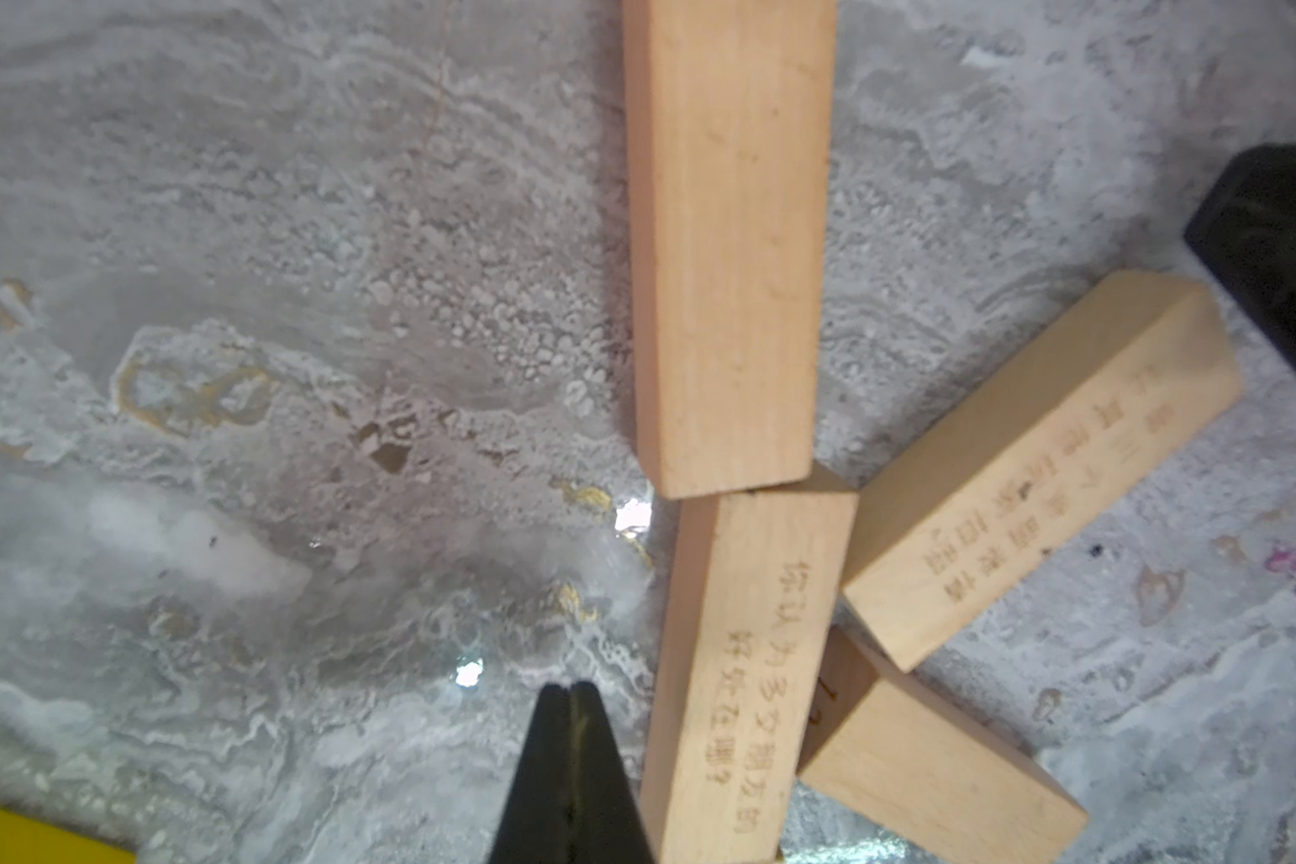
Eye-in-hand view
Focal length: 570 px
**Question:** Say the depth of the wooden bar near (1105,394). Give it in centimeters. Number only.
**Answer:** 9.3

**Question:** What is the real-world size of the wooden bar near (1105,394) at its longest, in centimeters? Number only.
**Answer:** 7.4

